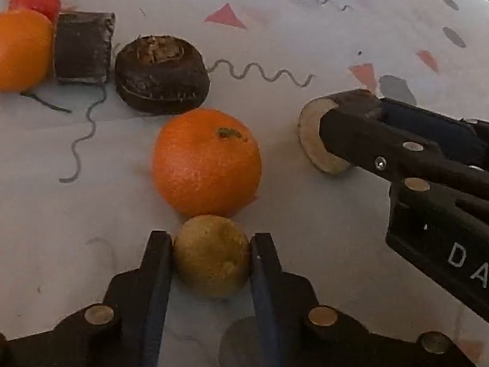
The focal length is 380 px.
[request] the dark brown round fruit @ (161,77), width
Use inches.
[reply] Approx. 1.6 inches.
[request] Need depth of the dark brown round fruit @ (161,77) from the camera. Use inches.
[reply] Approx. 6.1 inches.
